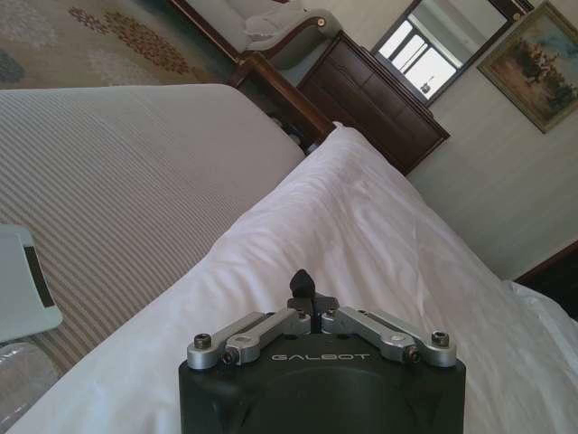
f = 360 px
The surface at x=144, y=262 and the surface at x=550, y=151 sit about 352 cm from each other.
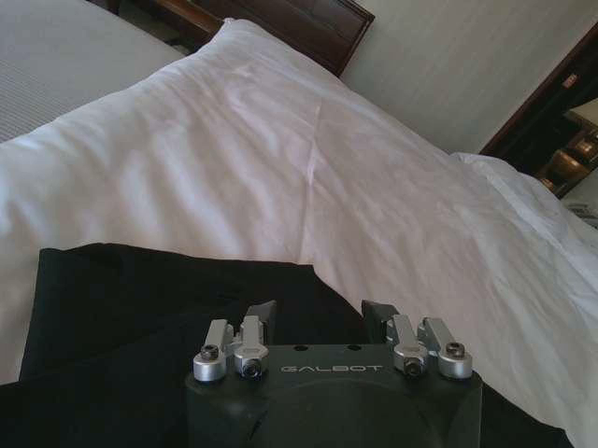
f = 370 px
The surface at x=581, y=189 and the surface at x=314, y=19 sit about 206 cm from each other.
